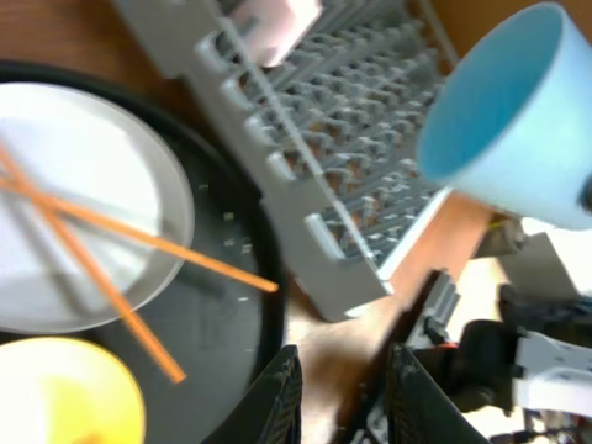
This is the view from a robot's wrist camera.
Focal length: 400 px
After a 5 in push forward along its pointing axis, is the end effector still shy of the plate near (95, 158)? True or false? True.
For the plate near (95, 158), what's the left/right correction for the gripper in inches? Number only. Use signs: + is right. -8.3
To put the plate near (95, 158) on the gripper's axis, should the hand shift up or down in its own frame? down
